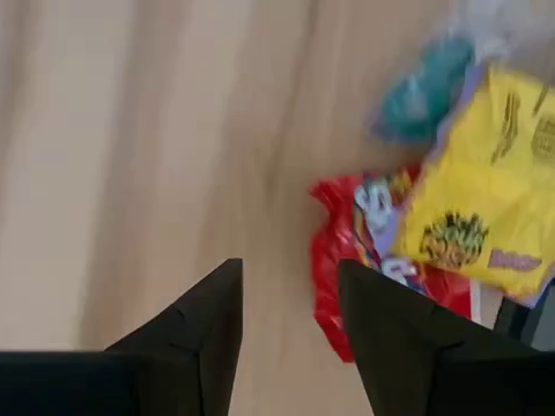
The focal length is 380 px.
Operator: Taking max over x of the image's centre point and the yellow Sour Patch packet at [515, 197], which would be picked, the centre or the object?
[A] the object [B] the centre
Robot: A
Operator: Starting above the yellow Sour Patch packet at [515, 197], does the gripper need to move left in the image to reach the red candy packet at [363, 198]?
[A] yes [B] no
Robot: A
Operator: If a hook dragged the red candy packet at [363, 198] horizontally until it reached the nearer side edge of the picture, would it move left or right?
[A] left [B] right
Robot: B
